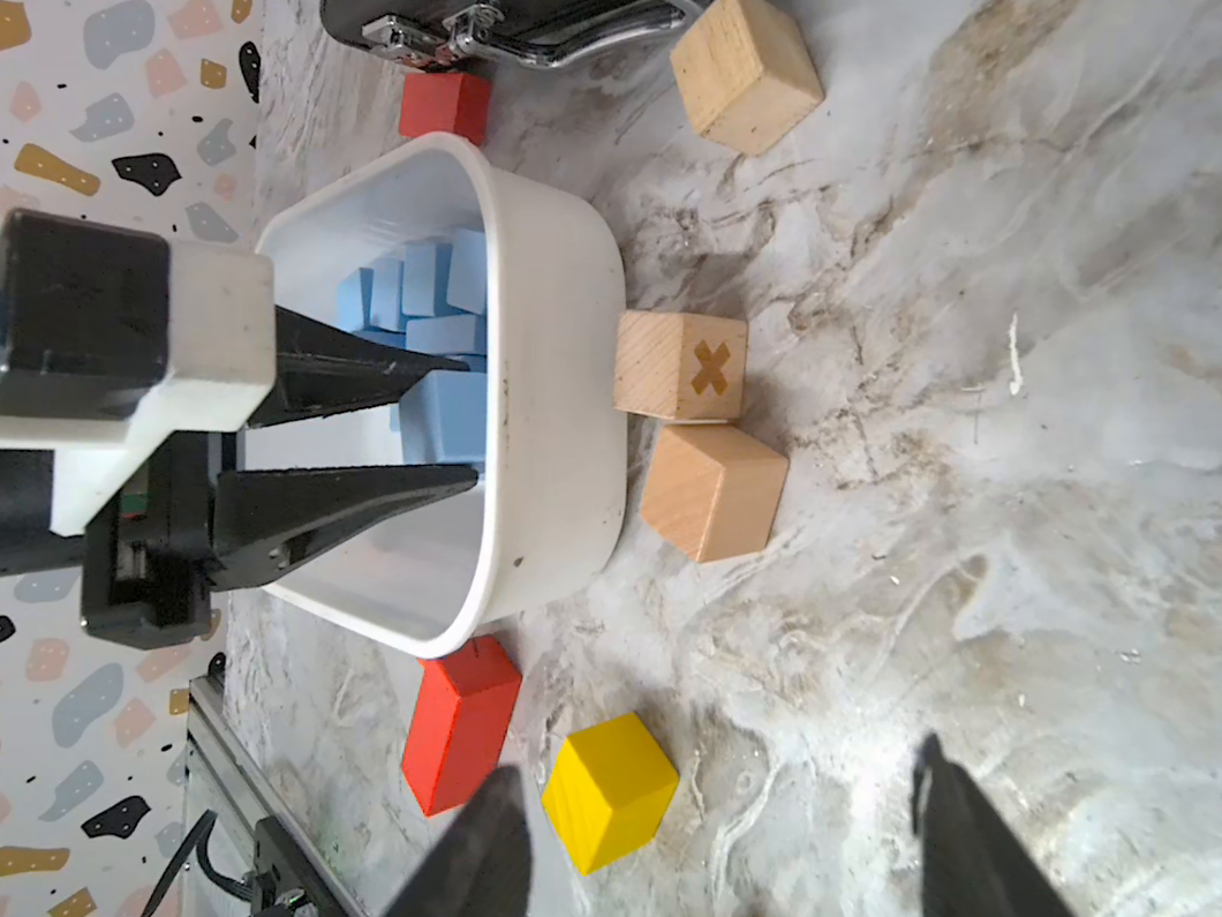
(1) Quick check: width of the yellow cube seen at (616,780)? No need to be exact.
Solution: 4 cm.
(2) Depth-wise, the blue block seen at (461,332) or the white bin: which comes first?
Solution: The white bin.
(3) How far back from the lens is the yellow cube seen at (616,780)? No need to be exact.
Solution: 25 cm.
